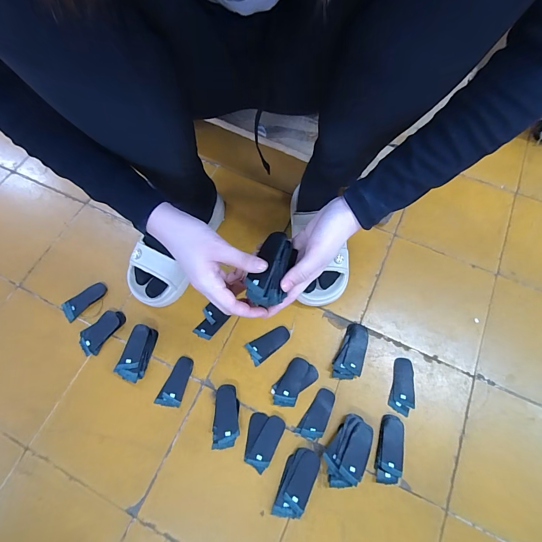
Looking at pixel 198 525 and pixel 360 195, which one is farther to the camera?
pixel 198 525

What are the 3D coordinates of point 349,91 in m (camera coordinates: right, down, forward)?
(0.087, -0.199, 0.340)

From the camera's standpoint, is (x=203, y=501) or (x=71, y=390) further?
(x=71, y=390)

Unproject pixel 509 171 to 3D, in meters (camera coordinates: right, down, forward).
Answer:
(0.504, -0.210, 0.651)

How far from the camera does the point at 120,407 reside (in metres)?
0.496

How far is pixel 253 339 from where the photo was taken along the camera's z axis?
53.3cm

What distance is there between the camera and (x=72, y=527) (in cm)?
43.6

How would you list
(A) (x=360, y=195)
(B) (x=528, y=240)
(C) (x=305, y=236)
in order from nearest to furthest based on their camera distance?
(A) (x=360, y=195), (C) (x=305, y=236), (B) (x=528, y=240)

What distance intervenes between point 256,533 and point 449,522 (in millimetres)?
271

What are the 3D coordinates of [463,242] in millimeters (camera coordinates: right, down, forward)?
(373, -56, 595)

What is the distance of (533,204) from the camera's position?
2.018ft

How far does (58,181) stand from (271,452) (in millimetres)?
663

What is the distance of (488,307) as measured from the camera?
1.810ft

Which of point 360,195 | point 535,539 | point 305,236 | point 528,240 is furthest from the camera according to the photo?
point 528,240

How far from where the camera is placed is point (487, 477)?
0.449 m

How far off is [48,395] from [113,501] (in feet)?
0.639

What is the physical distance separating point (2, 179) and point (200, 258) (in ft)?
2.062

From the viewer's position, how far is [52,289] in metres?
0.561

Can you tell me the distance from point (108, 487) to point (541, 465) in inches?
25.30

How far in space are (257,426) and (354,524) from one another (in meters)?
0.186

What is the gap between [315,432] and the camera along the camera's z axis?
0.475 meters

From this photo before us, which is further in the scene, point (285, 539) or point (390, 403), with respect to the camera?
point (390, 403)

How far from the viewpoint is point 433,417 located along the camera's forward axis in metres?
0.483
